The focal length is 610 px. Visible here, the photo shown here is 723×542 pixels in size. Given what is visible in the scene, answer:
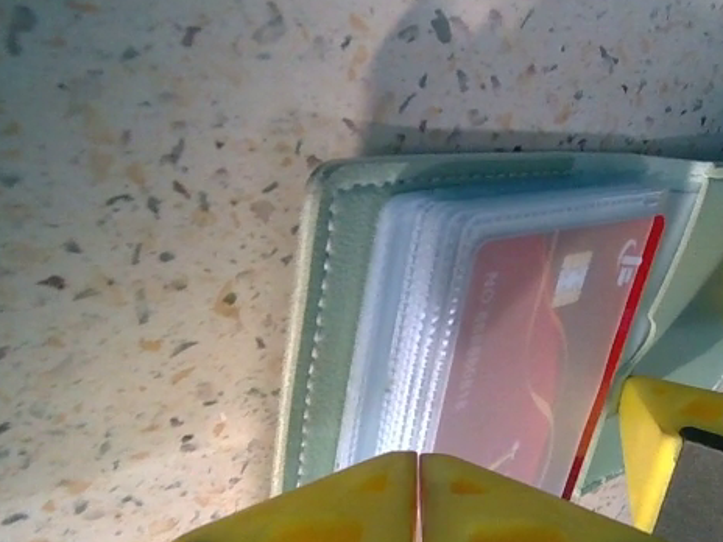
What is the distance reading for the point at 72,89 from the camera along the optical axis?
69 mm

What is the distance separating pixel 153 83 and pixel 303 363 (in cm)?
4.9

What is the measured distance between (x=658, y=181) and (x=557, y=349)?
4.5 cm

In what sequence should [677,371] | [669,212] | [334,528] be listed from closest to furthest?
[334,528], [669,212], [677,371]

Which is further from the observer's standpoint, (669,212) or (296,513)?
(669,212)

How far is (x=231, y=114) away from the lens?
7.9 cm

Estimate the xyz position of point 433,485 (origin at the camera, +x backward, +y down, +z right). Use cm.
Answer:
(-7.7, 2.7, 0.9)

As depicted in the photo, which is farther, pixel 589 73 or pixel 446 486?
pixel 589 73

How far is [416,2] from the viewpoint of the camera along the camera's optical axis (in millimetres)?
85

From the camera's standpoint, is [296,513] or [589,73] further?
[589,73]

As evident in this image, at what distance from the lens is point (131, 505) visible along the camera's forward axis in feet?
0.323

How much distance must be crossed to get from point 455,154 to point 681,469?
0.088 meters

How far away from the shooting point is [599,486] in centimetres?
18.9

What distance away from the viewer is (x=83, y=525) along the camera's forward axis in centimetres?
9.5

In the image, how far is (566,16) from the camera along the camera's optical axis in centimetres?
10.0

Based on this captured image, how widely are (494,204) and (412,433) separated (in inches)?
1.67

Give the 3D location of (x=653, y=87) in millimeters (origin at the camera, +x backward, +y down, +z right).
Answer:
(-121, -38, 61)

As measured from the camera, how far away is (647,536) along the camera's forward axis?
0.064m

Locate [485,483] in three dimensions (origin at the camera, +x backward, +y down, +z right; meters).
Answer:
(-0.077, 0.027, 0.016)

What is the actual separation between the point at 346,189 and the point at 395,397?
0.125 ft

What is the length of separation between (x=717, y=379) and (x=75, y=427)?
0.193m

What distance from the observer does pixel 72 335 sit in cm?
8.2

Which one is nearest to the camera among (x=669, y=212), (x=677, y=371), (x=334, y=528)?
(x=334, y=528)
